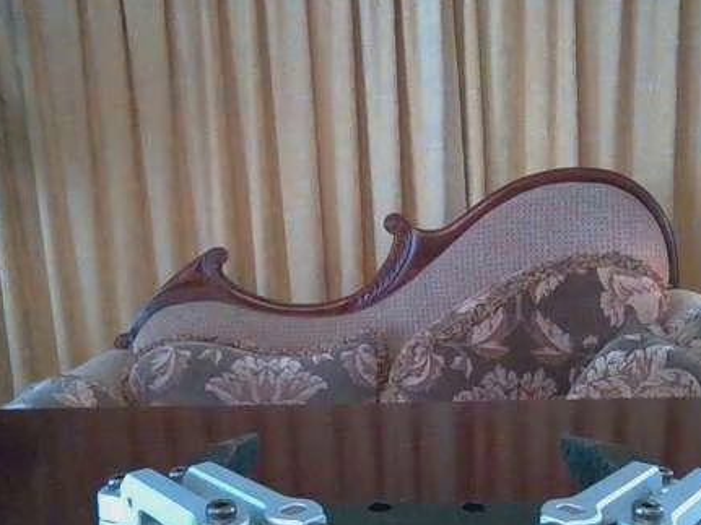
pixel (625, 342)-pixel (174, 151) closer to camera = pixel (625, 342)
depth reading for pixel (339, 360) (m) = 1.75
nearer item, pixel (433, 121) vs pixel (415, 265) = pixel (415, 265)
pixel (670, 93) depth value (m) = 2.28
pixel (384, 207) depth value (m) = 2.41
